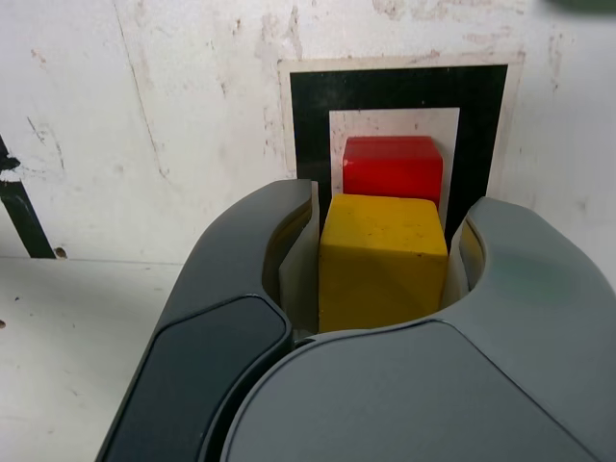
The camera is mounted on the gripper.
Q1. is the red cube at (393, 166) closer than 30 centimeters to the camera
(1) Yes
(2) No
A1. (1)

